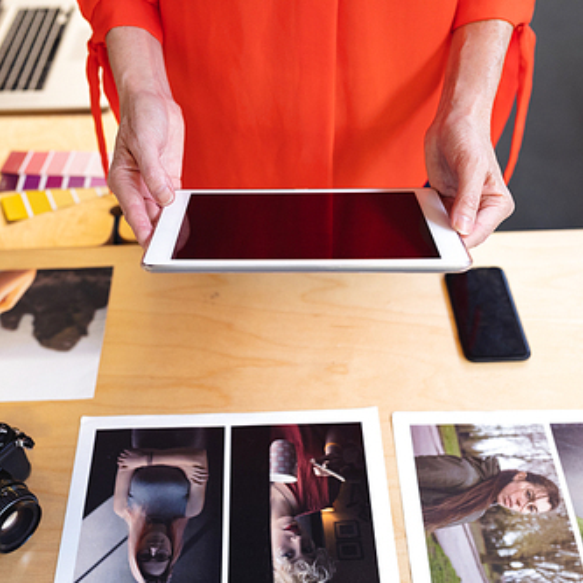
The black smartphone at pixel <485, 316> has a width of 61 mm.
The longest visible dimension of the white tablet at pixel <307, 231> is 263 mm.
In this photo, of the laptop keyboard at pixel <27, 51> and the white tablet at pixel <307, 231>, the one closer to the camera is the white tablet.
